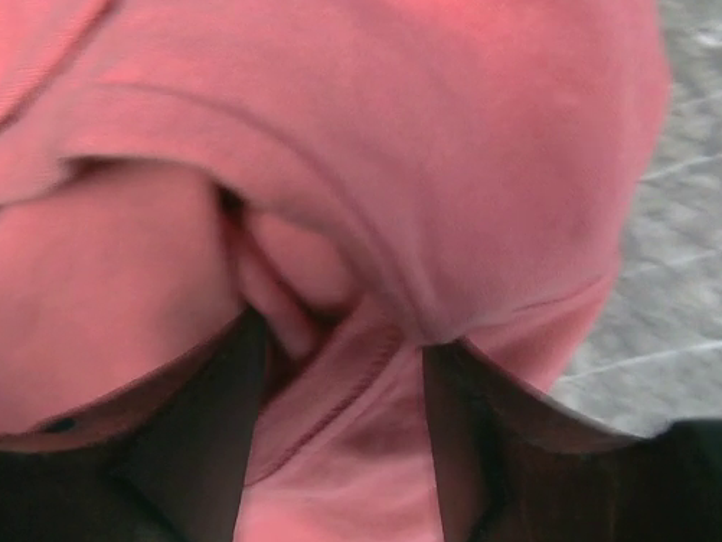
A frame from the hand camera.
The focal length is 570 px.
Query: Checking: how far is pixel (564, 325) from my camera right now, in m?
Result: The camera sees pixel (564, 325) at a depth of 0.164 m.
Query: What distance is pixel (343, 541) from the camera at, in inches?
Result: The camera is separated from pixel (343, 541) by 7.6 in.
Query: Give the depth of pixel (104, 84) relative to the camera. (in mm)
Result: Pixel (104, 84) lies at roughly 113 mm from the camera.
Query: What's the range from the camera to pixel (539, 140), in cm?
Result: Relative to the camera, pixel (539, 140) sits at a depth of 12.8 cm.
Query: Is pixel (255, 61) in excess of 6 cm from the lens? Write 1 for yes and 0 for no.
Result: 1
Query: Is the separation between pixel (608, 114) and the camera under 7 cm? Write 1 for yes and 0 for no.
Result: 0
